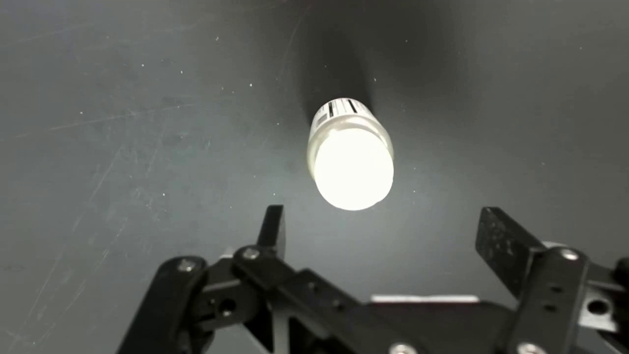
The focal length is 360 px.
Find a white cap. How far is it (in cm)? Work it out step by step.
Location: (352, 170)
Endpoints: (353, 128), (353, 210)
Apparent size = 210 - 128 = 82 px
Physical size ≈ 4.3 cm
Distance from the camera = focal length * physical size / apparent size = 360 * 4.3 / 82 = 18.9 cm
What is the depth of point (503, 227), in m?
0.139
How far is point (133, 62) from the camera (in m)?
0.270
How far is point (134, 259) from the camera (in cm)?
32.7
